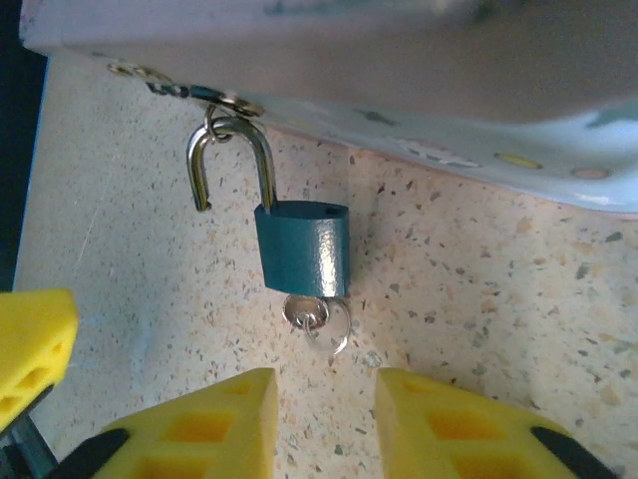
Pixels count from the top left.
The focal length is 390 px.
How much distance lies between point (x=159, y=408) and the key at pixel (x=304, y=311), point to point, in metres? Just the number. 0.058
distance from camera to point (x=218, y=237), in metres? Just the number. 0.167
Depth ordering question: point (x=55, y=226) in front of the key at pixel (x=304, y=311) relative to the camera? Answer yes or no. No.
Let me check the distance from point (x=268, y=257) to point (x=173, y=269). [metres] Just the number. 0.104
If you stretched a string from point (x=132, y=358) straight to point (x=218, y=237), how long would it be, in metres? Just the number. 0.101
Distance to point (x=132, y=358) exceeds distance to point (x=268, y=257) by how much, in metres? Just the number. 0.107
